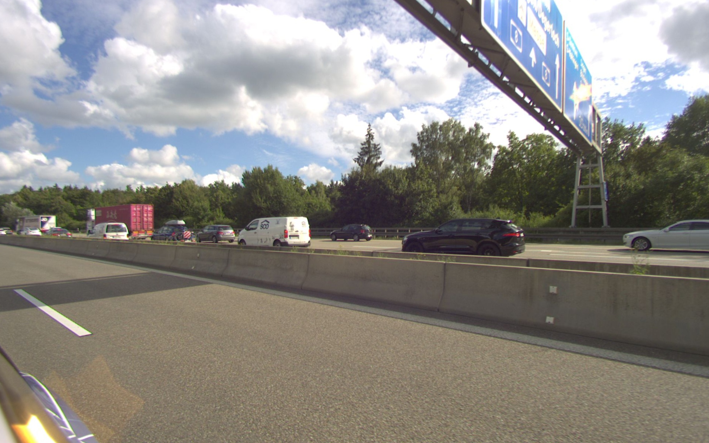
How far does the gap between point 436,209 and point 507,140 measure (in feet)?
56.5

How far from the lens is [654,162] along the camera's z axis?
30.8 m

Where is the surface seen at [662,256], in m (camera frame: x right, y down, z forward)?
(12.83, 1.40, 15.62)

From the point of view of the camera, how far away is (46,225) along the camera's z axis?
7312 cm

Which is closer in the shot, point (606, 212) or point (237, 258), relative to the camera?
point (237, 258)

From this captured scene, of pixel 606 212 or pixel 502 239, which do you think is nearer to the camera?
pixel 502 239

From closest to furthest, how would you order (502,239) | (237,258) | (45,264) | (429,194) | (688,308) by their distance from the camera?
(688,308), (237,258), (502,239), (45,264), (429,194)

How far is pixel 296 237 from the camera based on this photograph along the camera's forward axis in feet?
61.0

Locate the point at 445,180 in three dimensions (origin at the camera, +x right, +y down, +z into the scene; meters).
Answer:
(13.43, -5.90, 54.80)

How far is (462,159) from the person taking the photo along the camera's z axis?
48.3 meters

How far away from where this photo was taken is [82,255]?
1981 cm

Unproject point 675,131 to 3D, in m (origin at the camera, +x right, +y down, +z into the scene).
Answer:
(42.47, -11.56, 49.62)

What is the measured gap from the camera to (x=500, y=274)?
582cm

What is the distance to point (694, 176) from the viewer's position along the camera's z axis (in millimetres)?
24211

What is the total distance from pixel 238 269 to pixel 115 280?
369cm

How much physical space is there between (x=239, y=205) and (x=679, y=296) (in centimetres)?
5756

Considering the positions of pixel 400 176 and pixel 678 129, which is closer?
pixel 400 176

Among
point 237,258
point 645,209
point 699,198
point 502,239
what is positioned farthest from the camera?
point 645,209

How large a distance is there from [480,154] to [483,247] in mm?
38848

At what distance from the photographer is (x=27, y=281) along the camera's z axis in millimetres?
10530

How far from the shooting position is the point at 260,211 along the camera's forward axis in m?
57.2

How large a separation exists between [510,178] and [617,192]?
73.6ft

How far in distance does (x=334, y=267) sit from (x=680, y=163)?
30.4 meters
